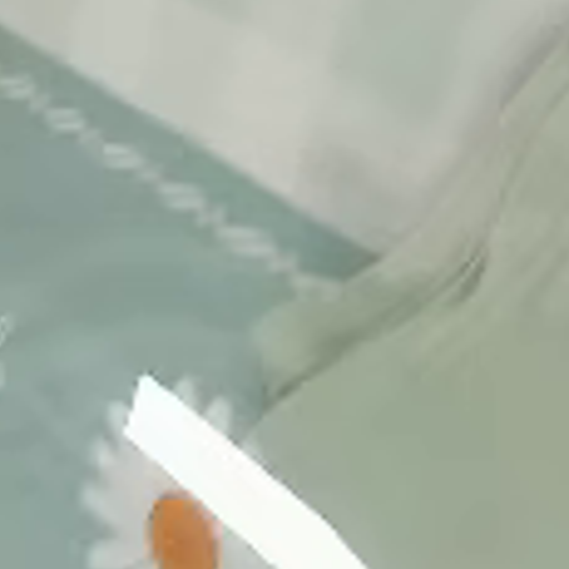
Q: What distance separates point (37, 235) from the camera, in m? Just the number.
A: 0.465
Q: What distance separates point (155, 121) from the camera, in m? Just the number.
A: 0.406
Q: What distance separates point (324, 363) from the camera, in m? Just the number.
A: 0.356
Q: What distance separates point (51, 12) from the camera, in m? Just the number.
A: 0.446
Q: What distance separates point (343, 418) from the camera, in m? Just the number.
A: 0.351
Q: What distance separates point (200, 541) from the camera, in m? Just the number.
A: 0.402
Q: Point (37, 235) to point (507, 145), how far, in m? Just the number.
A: 0.224
